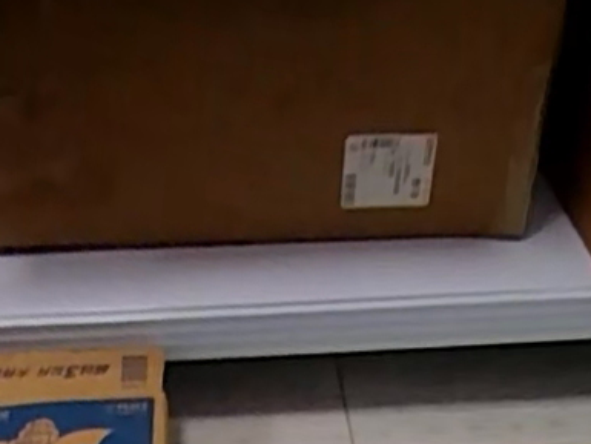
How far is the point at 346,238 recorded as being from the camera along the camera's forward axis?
94.5 centimetres

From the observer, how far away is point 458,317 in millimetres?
863

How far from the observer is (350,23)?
686mm

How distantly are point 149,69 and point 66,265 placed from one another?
0.813 ft

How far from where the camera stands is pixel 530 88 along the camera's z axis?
0.799m

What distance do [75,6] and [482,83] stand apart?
0.317m

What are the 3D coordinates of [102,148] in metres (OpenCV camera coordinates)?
(-0.171, -0.065, 0.851)

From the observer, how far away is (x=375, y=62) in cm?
74.3

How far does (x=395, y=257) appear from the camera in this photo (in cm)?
90.8

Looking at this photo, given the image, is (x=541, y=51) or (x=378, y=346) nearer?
(x=541, y=51)

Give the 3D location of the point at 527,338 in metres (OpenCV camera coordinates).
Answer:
(0.210, 0.106, 0.883)

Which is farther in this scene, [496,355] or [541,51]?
[496,355]

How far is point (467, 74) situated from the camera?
0.723 metres

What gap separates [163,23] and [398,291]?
314 mm

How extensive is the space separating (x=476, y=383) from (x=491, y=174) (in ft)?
0.674

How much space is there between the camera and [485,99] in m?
0.764

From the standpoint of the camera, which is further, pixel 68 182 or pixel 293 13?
pixel 68 182

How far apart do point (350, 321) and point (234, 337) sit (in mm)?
107

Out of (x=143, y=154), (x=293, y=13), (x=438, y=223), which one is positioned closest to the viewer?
(x=293, y=13)

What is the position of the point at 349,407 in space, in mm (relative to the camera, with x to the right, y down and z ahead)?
(53, 182, 940)

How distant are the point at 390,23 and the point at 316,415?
0.418 metres

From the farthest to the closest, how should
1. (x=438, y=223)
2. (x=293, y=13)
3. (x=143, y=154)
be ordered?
(x=438, y=223) > (x=143, y=154) > (x=293, y=13)

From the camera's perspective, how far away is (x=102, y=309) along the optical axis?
2.883 feet
